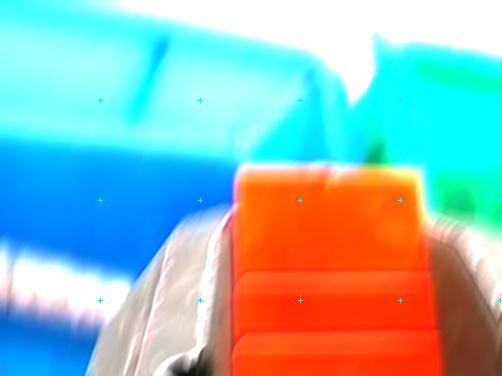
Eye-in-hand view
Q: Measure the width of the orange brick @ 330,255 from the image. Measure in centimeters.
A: 1.7 cm
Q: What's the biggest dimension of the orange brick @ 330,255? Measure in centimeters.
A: 2.9 cm
